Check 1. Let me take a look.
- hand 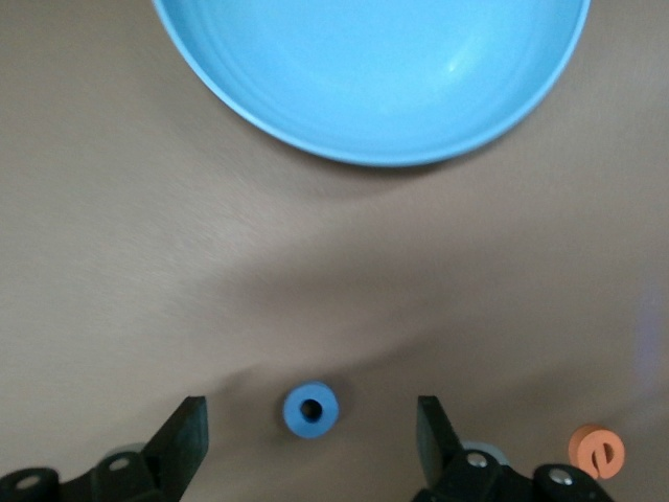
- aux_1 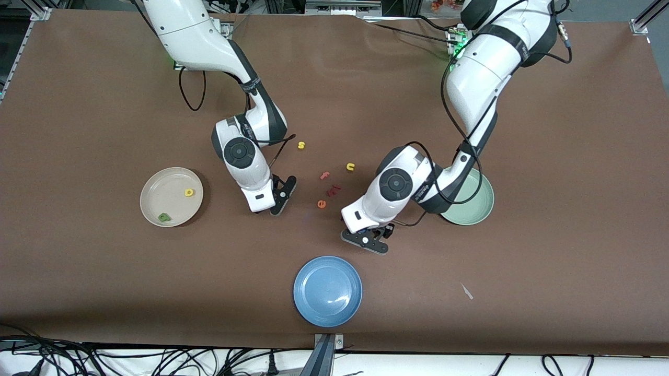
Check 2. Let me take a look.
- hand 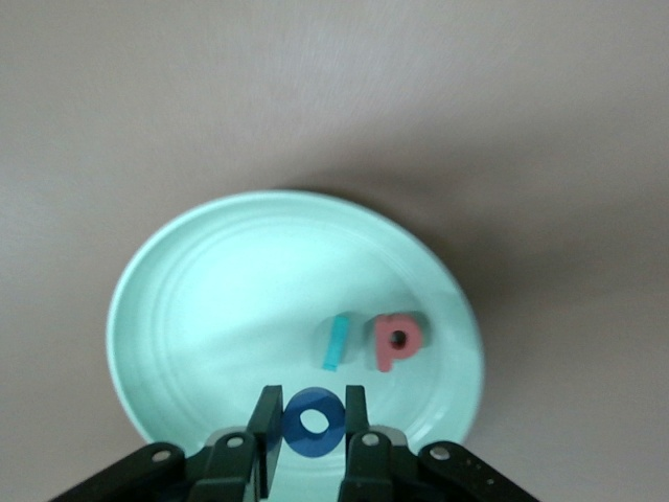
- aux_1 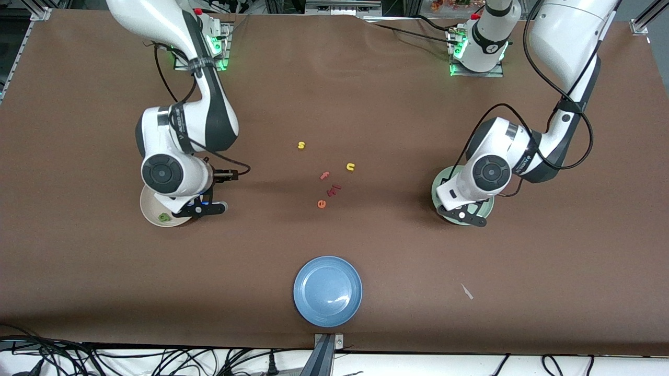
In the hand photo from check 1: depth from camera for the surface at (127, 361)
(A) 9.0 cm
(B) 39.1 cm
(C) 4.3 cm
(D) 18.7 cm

D

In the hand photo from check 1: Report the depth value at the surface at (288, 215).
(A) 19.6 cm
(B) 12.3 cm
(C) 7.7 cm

A

